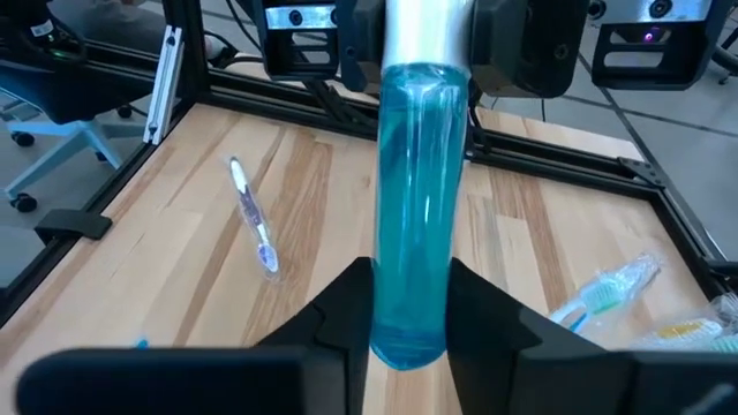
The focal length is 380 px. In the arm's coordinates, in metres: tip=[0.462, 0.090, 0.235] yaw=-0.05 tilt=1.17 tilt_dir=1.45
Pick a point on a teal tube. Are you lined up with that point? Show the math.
Teal tube: at (420, 196)
Spot straight below the gripper: (404, 272)
Gap right in the picture ≈ -0.004 m
Gap up in the picture ≈ -0.001 m
Picture right, in the arm's axes = (cos(yaw), sin(yaw)) = (cos(-0.05), sin(-0.05)) = (0.999, -0.050)
Picture up, in the arm's axes = (-sin(yaw), cos(yaw)) = (0.050, 0.999)
Move = gap right · picture right + gap up · picture up = -0.004 · (0.999, -0.050) + (-0.001) · (0.050, 0.999) = (-0.004, -0.001) m
Target = tip + move = (0.462, 0.090) + (-0.004, -0.001) = (0.458, 0.089) m
Length of the move = √((-0.004)² + (-0.001)²) = 0.004 m
Lined up (within 0.02 m)? 0.004 < 0.02, so yes
